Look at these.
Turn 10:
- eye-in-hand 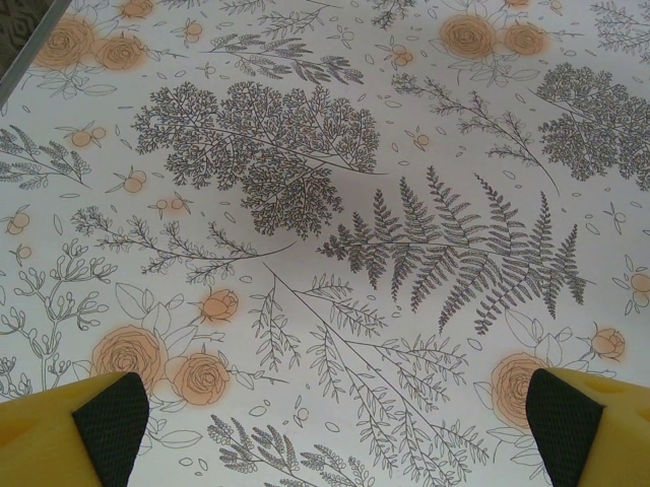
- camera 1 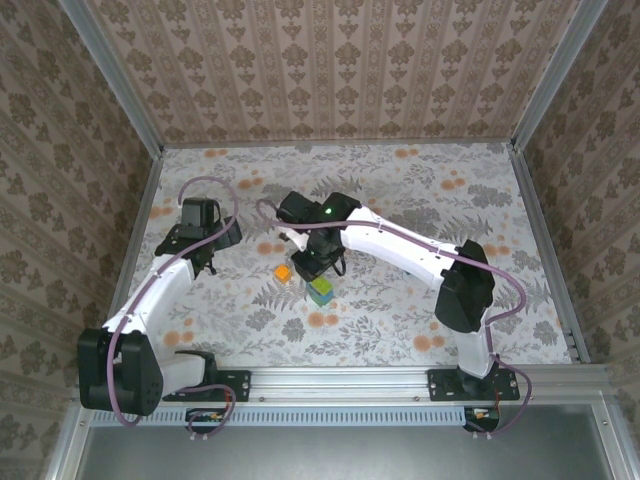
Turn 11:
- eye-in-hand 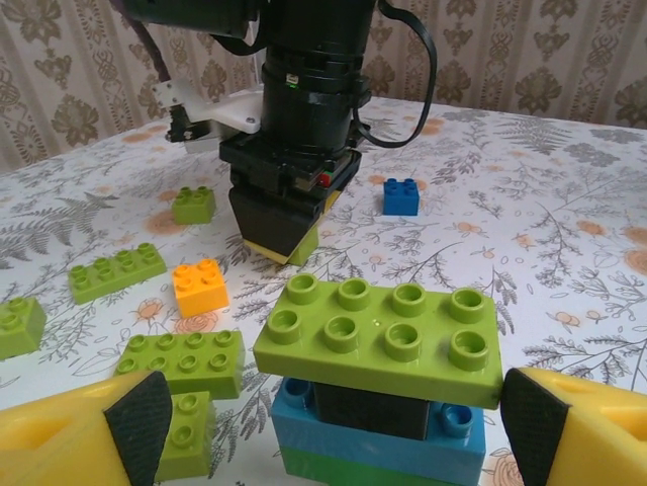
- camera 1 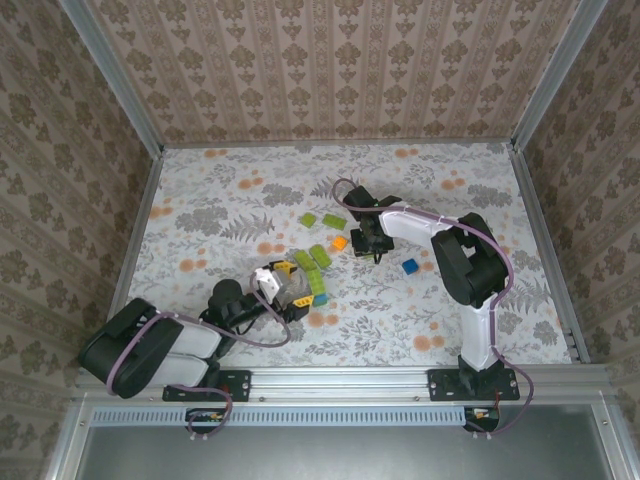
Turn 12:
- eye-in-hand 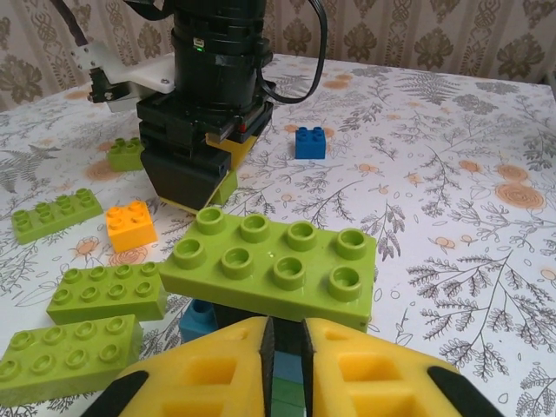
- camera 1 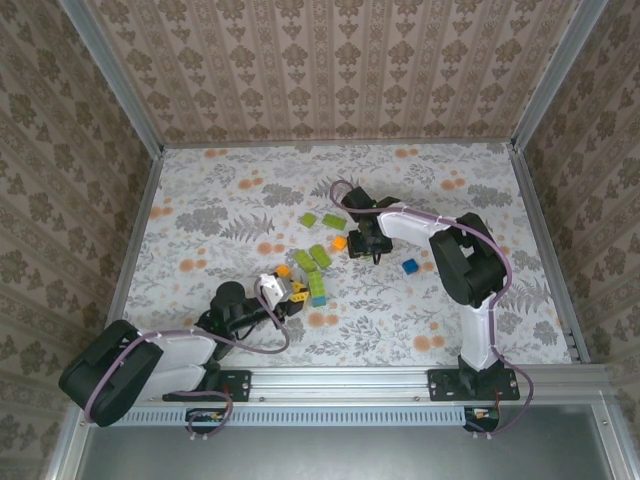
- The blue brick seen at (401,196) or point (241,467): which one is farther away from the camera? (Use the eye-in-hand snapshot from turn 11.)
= blue brick seen at (401,196)
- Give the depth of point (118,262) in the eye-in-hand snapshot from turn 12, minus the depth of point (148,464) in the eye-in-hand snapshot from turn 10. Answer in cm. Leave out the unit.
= 5.0
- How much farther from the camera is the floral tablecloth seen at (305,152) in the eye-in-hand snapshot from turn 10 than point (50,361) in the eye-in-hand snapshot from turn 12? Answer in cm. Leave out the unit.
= 8.5
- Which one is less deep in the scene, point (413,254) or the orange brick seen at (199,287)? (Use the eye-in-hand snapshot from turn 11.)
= orange brick seen at (199,287)
